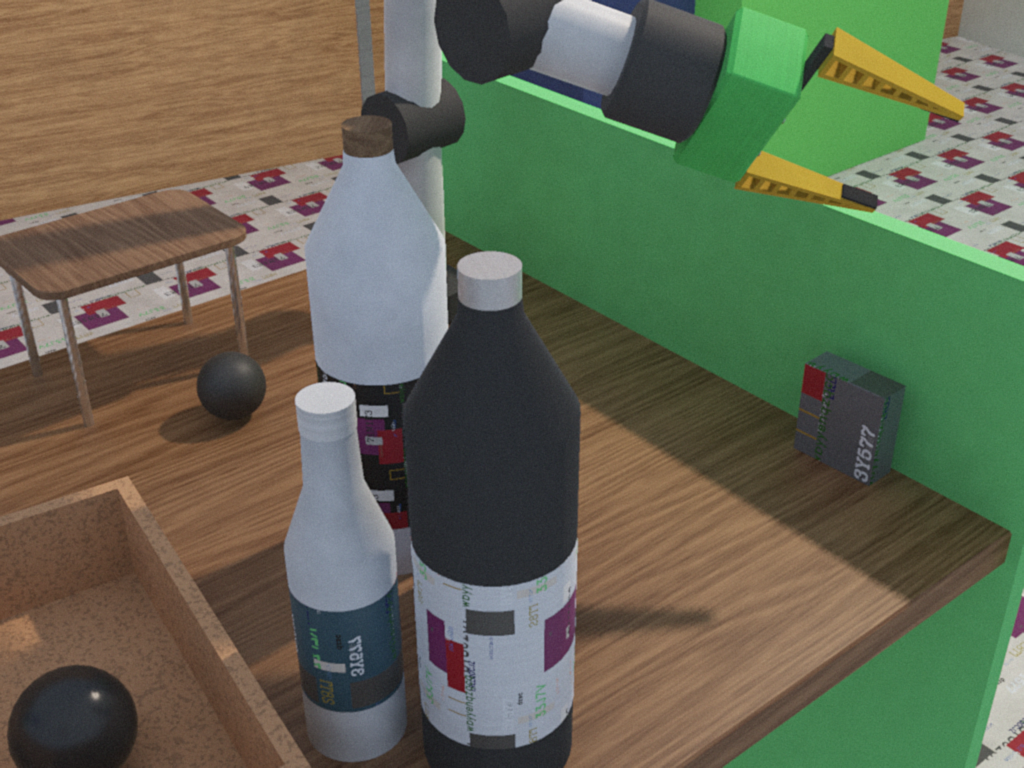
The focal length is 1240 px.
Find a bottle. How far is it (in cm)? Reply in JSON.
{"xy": [494, 532], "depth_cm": 60.3}
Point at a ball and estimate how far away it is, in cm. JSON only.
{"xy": [231, 385], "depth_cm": 100.3}
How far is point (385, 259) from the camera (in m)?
0.747
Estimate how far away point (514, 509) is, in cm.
59.7
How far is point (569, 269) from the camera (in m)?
1.212
